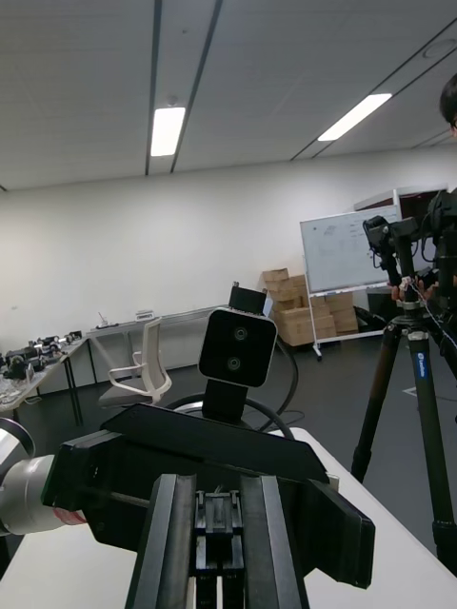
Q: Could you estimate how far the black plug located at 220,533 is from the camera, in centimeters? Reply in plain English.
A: The black plug located at 220,533 lies at roughly 8.1 centimeters from the camera.
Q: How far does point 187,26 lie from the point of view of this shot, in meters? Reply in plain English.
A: Point 187,26 lies at roughly 2.285 meters from the camera.
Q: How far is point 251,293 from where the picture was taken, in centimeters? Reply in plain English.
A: Point 251,293 has a depth from the camera of 23.6 centimeters.
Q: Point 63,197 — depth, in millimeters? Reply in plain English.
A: Point 63,197 has a depth from the camera of 4723 millimeters.
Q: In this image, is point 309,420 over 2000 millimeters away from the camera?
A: Yes.
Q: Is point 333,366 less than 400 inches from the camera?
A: Yes.
